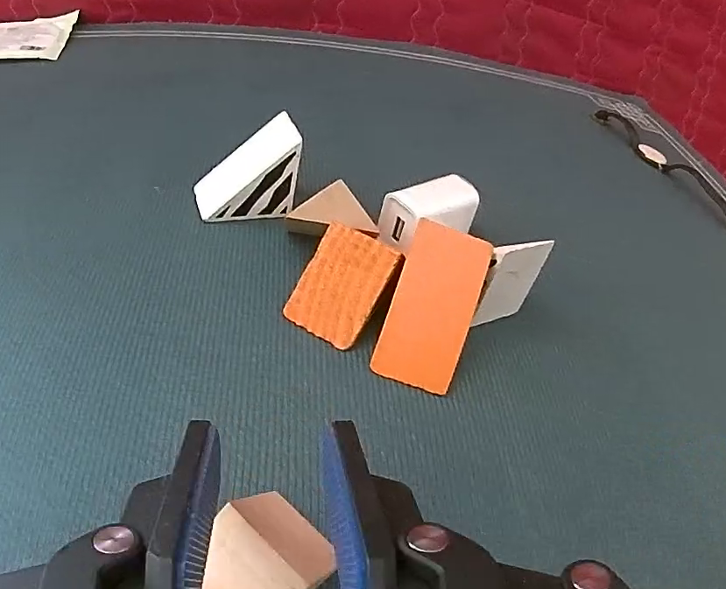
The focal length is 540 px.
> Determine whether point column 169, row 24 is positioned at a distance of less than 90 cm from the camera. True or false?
True.
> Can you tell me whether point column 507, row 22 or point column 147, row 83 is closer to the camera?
Point column 147, row 83 is closest.
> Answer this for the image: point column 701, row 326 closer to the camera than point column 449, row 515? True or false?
False.
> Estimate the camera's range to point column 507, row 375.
I'd say 20.4 cm.
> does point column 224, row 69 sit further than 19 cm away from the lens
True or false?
True.
